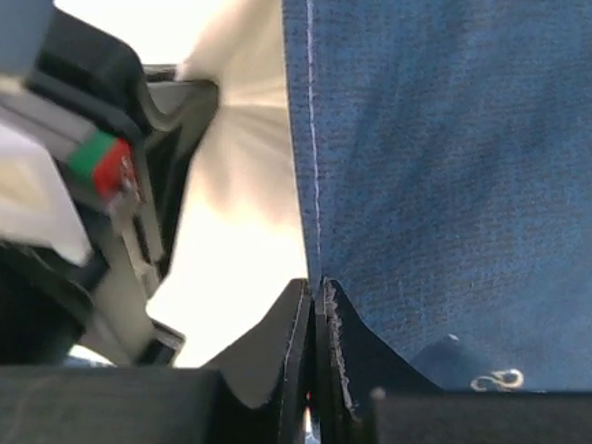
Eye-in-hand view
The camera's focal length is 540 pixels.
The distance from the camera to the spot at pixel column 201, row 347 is 24.9 cm.
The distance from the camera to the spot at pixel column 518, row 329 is 17.3 cm.
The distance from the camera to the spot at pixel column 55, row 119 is 7.9 cm.
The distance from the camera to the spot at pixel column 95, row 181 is 7.9 cm.
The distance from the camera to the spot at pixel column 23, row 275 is 9.8 cm.
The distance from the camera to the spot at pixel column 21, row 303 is 9.6 cm.
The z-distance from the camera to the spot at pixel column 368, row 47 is 14.7 cm.
